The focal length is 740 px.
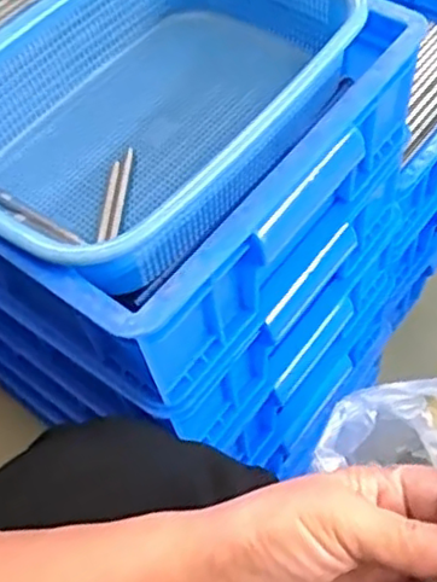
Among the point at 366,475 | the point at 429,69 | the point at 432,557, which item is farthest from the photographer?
the point at 429,69

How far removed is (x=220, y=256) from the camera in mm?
403

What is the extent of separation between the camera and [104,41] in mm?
559

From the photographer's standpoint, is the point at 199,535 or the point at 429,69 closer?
the point at 199,535

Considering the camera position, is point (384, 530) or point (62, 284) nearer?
point (384, 530)

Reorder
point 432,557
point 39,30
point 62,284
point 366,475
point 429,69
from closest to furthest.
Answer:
point 432,557 < point 366,475 < point 62,284 < point 39,30 < point 429,69

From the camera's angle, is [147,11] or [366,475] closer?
[366,475]

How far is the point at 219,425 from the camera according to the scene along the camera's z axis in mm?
559

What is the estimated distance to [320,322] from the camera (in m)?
0.612

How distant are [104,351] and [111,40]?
24.6 cm

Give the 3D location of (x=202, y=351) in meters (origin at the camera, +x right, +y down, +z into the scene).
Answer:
(-0.010, 0.038, 0.470)

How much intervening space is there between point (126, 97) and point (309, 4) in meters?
0.153

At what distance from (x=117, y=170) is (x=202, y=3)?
6.48 inches

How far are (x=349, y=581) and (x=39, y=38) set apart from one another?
40.7 cm

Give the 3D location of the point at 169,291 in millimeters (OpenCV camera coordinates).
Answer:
(-25, 0, 388)

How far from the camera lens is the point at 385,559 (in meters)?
0.294

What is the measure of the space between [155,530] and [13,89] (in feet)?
1.103

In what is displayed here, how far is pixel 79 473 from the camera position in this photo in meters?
0.423

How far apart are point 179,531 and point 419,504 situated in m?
0.103

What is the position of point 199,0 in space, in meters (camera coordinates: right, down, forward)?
(-0.015, -0.226, 0.560)

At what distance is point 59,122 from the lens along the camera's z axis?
21.39 inches

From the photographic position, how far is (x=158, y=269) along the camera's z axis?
0.431 metres

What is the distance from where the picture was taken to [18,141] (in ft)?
1.754
